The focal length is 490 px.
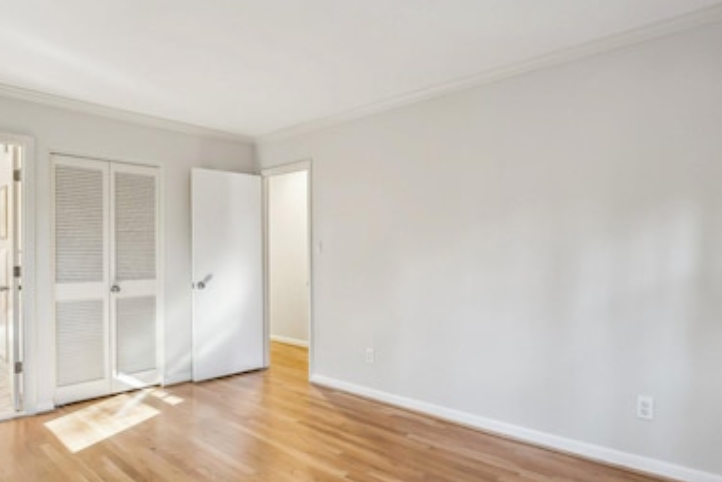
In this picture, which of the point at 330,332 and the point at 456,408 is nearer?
the point at 456,408

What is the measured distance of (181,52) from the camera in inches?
123

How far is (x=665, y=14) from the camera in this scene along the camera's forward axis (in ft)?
8.62

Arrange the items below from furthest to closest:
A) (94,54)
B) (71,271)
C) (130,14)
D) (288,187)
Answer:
1. (288,187)
2. (71,271)
3. (94,54)
4. (130,14)

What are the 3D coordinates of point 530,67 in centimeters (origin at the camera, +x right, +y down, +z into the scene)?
(113, -115, 325)

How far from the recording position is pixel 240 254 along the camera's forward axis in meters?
5.08

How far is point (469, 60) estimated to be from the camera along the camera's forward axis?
3.25 meters

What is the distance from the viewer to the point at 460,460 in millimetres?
2956

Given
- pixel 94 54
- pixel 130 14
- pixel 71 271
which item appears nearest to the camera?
pixel 130 14

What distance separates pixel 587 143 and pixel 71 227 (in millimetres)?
4011

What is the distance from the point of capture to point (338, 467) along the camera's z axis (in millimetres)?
2856

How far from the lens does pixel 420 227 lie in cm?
388

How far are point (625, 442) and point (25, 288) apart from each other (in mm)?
4368

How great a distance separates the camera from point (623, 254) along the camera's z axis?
283cm

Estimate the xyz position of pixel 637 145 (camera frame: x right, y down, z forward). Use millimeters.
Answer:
(1610, -550, 2814)

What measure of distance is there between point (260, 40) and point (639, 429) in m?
3.19

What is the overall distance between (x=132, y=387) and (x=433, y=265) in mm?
2952

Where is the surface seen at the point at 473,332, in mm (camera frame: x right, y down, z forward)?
(825, 672, 3528)

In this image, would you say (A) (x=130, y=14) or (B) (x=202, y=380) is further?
(B) (x=202, y=380)

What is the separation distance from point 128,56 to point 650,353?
3.65 metres

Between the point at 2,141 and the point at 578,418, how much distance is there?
180 inches

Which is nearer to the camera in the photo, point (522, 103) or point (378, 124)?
point (522, 103)

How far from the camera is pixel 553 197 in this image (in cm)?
313
